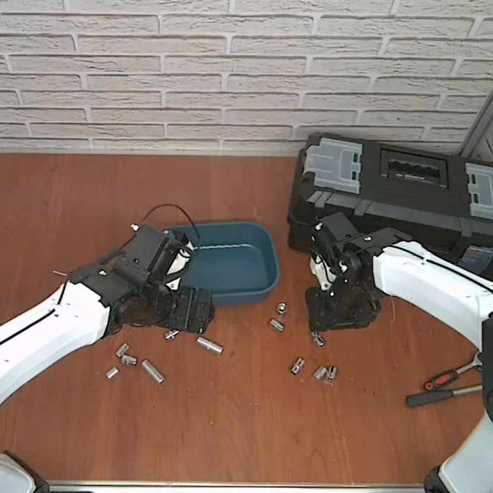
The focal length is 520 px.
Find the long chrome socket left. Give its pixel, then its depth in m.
(150, 368), 0.897 m
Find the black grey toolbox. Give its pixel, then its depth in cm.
(456, 203), 91.2 cm
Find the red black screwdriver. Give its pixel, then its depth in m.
(439, 388), 0.876 m
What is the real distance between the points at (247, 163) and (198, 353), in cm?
48.7
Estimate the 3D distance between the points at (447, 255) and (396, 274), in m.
0.365
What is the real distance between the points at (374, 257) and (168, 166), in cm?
65.2
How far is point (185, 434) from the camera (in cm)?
83.6
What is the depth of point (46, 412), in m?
0.854
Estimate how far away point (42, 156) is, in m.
1.237
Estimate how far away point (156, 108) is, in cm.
116.5
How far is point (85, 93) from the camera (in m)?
1.140
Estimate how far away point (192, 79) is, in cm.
111.4
